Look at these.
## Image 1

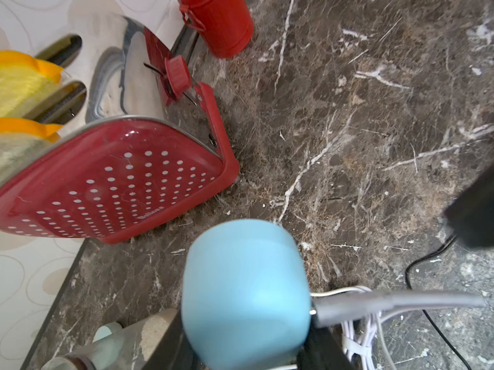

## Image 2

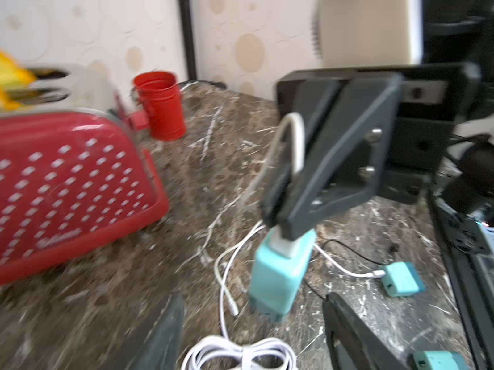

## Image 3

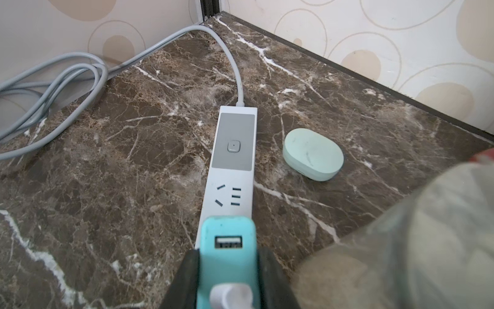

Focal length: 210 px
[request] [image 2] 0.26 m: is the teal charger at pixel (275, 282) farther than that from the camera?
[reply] no
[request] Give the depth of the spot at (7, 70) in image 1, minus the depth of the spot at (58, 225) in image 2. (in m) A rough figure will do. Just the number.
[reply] -0.08
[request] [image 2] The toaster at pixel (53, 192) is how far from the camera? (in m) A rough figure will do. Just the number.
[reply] 0.24
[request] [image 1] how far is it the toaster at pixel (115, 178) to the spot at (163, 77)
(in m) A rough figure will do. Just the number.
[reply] 0.11
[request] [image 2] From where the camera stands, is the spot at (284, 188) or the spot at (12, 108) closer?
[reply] spot at (284, 188)
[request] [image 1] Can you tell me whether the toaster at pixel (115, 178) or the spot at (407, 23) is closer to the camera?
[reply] toaster at pixel (115, 178)
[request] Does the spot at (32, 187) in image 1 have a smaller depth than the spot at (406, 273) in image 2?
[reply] yes
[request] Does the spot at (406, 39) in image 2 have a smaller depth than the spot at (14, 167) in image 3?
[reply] yes
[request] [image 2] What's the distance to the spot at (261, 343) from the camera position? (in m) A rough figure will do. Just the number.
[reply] 0.25
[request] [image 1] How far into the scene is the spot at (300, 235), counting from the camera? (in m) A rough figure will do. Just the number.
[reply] 0.29
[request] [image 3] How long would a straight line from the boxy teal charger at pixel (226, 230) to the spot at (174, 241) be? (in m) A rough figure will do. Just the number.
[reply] 0.12
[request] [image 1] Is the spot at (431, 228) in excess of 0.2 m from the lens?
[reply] yes
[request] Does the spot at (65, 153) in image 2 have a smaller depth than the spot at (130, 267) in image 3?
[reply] no
